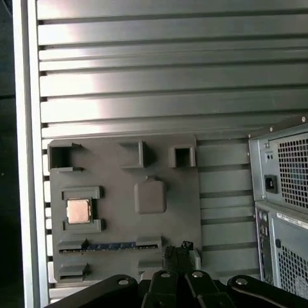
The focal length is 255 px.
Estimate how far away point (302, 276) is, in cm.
26.3
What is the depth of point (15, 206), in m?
1.22
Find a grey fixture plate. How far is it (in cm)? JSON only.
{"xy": [168, 225], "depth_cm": 37.5}
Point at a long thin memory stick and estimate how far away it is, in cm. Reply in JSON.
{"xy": [110, 245], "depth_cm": 36.7}
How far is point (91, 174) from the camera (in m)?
0.38
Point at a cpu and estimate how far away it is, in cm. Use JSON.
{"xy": [78, 210], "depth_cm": 36.0}
